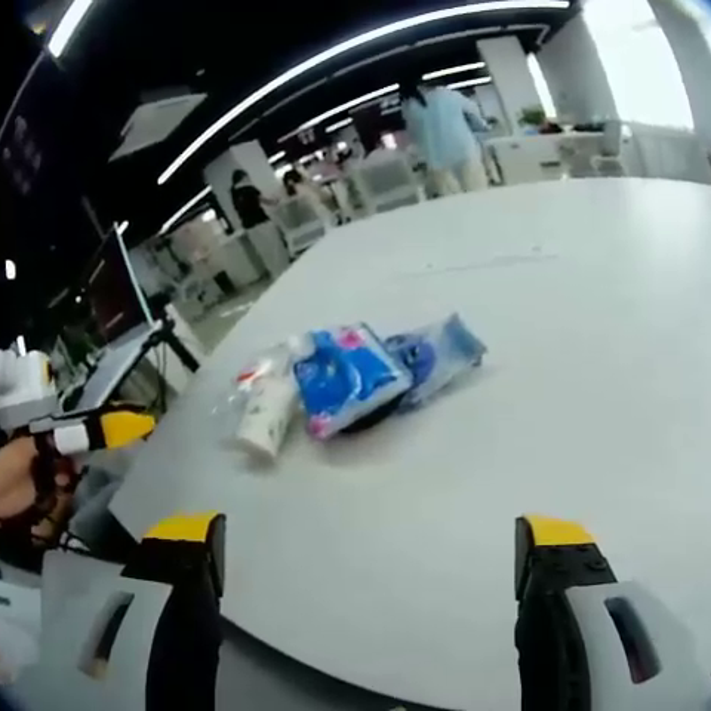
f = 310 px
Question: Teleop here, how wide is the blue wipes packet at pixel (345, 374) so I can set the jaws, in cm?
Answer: Around 10.5 cm across.

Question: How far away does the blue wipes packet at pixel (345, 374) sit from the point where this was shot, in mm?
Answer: 314 mm from the camera.

